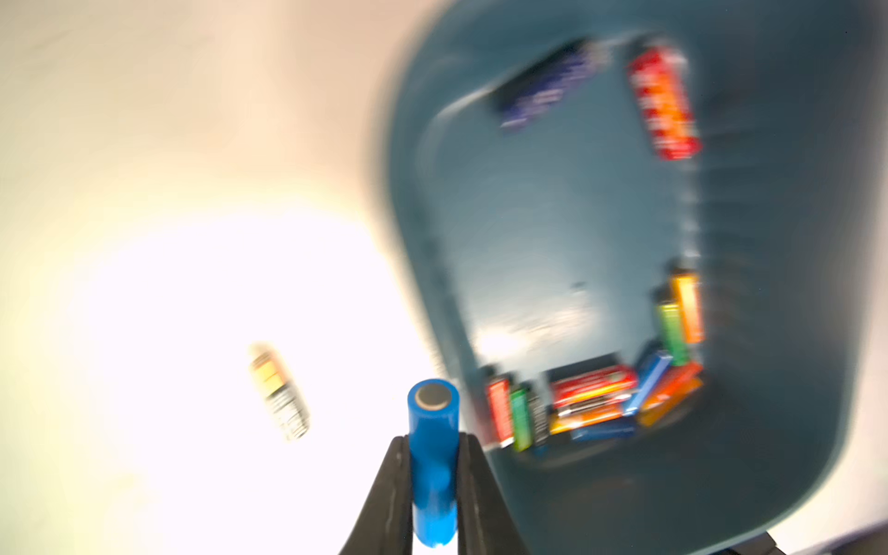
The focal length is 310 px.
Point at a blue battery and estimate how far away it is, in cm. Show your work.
Location: (433, 422)
Endpoints: (412, 463), (456, 463)
Size in pixels = 456 − 412 = 44 px
Real size ≈ 1.1 cm
Distance = focal length × real size / size in pixels = 310 × 1.1 / 44 = 7.8 cm
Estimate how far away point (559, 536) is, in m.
0.17
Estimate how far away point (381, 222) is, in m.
0.16
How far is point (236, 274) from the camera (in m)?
0.16
